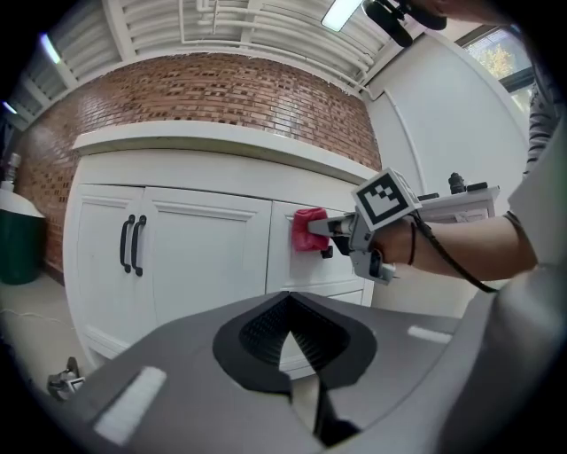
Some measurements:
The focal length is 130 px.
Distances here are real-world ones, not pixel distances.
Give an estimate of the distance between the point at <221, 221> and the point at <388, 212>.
approximately 11.1 inches

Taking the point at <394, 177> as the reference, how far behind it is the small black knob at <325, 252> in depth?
approximately 6.5 inches

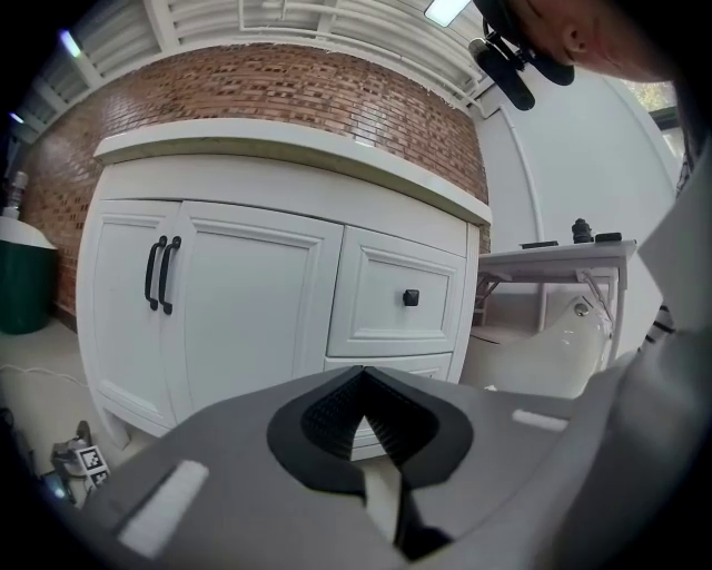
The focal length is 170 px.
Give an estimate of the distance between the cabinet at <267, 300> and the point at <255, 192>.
approximately 6.9 inches

